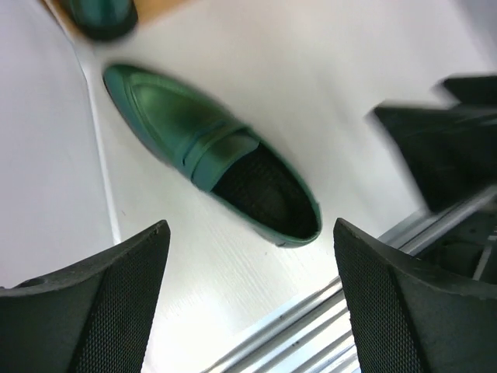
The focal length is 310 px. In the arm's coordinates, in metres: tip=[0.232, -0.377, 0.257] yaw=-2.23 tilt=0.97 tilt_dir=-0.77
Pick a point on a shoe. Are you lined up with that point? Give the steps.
Shoe: at (210, 151)
Where the gripper would land, going straight down: (221, 218)
Error right in the picture ≈ -0.017 m
Error up in the picture ≈ 0.069 m
Picture right, in the arm's axes = (cos(yaw), sin(yaw)) = (cos(-2.23), sin(-2.23)) = (-0.612, -0.790)
Picture up, in the arm's axes = (-sin(yaw), cos(yaw)) = (0.790, -0.612)
Move = error right × picture right + error up × picture up = -0.017 × (-0.612, -0.790) + 0.069 × (0.790, -0.612) = (0.065, -0.029) m
Goal = tip + move = (0.232, -0.377) + (0.065, -0.029) = (0.297, -0.406) m
Distance to move = √(0.065² + (-0.029)²) = 0.071 m
Lined up (within 0.02 m)? 0.071 ≥ 0.02, so no
